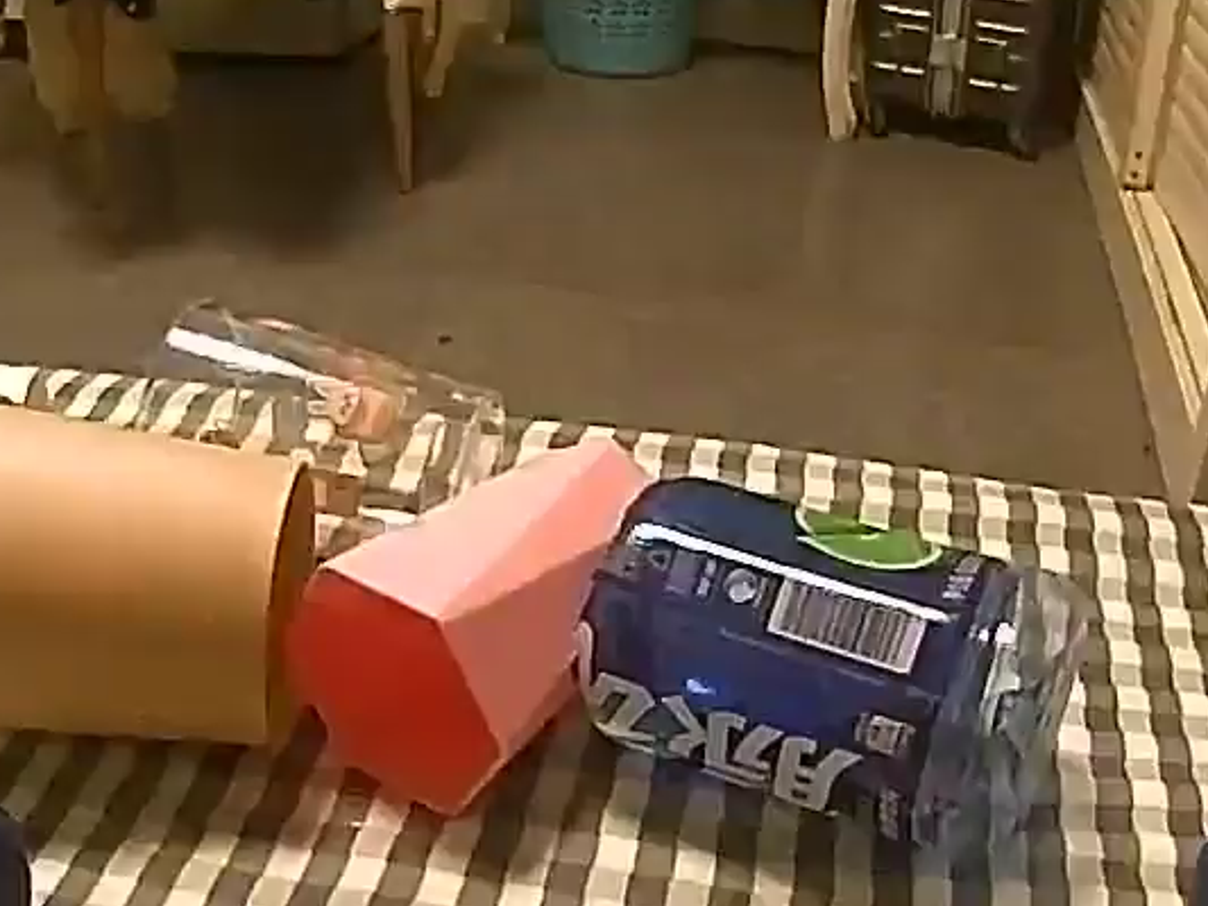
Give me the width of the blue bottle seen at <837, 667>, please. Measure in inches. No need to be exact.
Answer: 3
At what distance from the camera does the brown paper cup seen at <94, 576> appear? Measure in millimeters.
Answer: 306
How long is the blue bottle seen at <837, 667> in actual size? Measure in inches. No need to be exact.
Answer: 4
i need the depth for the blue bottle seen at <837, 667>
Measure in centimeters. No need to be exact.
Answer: 30
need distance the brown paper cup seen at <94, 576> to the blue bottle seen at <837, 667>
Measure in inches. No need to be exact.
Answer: 7
